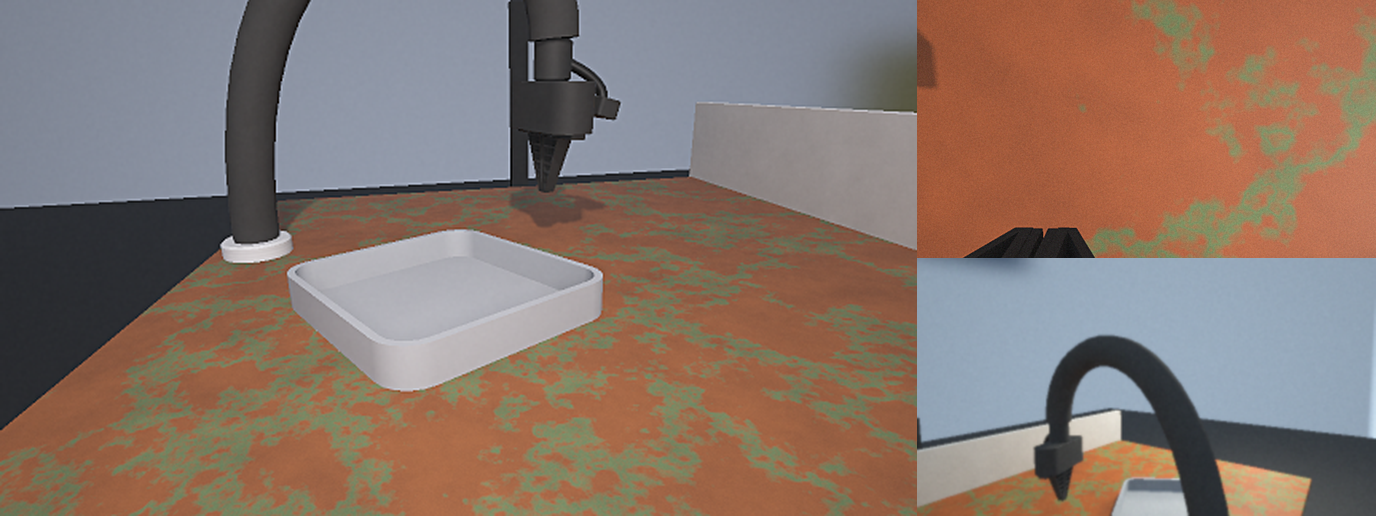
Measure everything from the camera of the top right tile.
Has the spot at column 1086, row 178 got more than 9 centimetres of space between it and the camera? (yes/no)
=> Yes.
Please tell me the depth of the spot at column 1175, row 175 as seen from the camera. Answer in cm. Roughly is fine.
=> 17 centimetres.
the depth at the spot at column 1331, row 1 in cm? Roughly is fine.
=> 15 centimetres.
